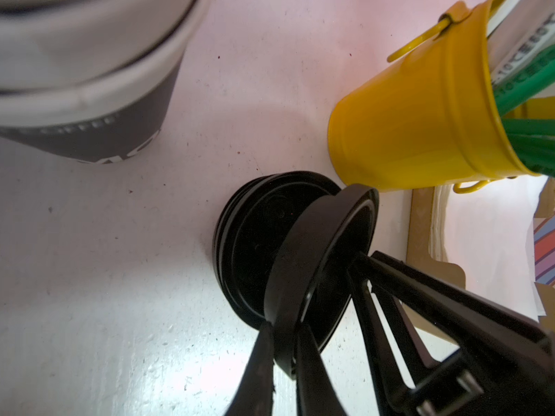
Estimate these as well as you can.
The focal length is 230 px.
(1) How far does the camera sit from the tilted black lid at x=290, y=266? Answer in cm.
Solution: approximately 9.2 cm
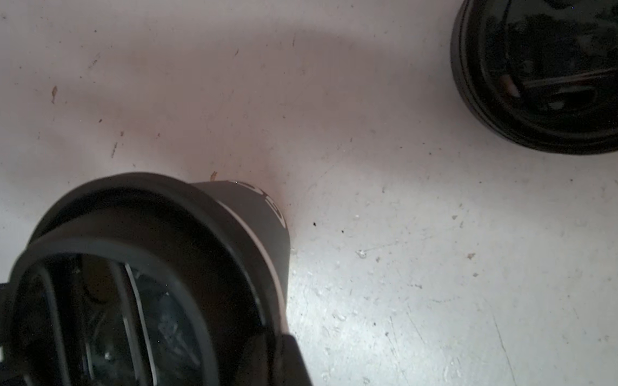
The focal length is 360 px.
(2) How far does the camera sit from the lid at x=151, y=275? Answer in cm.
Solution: approximately 8.7 cm
